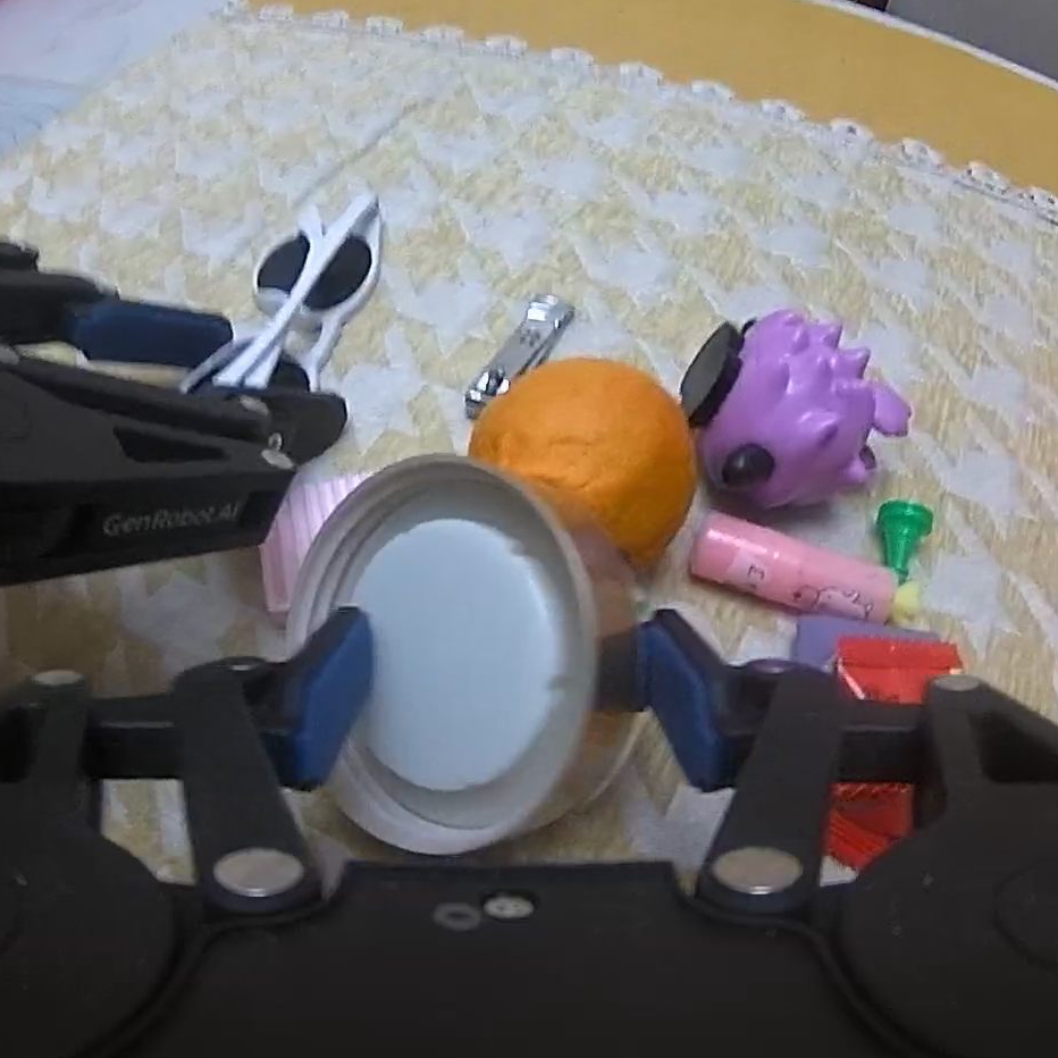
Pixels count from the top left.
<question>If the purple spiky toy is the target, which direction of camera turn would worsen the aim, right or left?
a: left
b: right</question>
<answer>a</answer>
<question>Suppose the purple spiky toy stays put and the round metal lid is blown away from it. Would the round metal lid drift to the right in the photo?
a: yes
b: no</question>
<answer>b</answer>
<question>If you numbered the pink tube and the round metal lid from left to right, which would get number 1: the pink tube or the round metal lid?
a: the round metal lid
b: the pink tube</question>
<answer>a</answer>
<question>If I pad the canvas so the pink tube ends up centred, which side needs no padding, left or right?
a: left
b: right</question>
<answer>a</answer>
